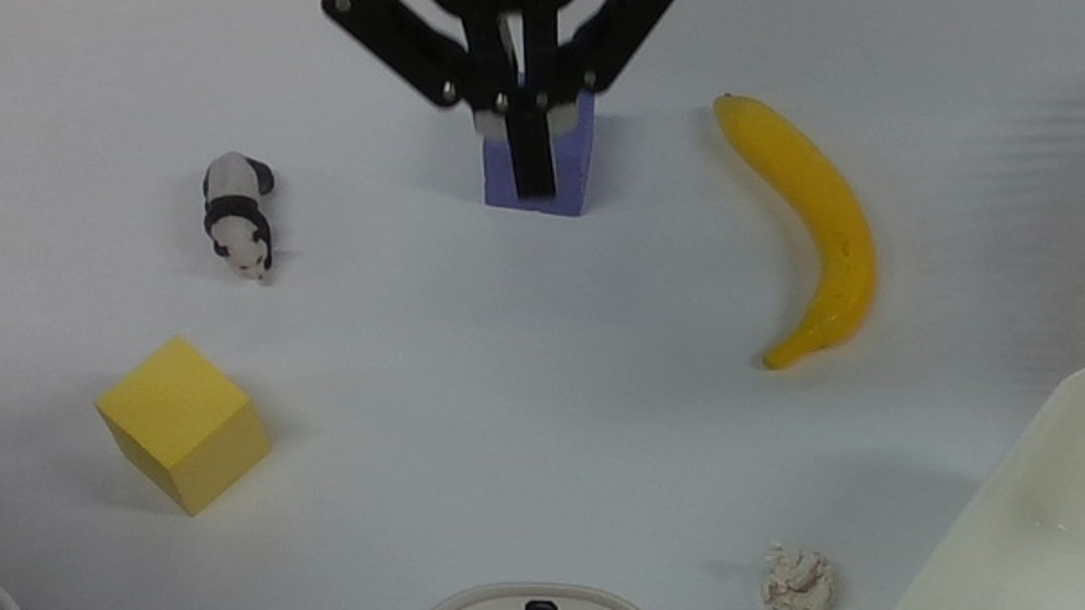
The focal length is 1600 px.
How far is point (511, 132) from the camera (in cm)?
58.1
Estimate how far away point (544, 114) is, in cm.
58.0
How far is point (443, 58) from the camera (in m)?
0.57
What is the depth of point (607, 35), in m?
0.55
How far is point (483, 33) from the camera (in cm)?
54.5
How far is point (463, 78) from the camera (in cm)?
56.9
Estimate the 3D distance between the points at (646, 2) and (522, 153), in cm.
7.5
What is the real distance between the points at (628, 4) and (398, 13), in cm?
8.0
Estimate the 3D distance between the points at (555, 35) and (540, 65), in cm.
1.6
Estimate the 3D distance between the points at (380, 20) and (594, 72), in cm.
7.6
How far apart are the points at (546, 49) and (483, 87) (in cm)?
2.9
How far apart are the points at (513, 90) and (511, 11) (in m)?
0.04
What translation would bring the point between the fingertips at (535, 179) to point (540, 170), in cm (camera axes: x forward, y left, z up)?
-1.6, -0.3, 0.0
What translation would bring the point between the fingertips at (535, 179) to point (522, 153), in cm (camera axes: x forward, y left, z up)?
-2.1, 0.3, 0.5
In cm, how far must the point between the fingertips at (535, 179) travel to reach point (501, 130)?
3.0
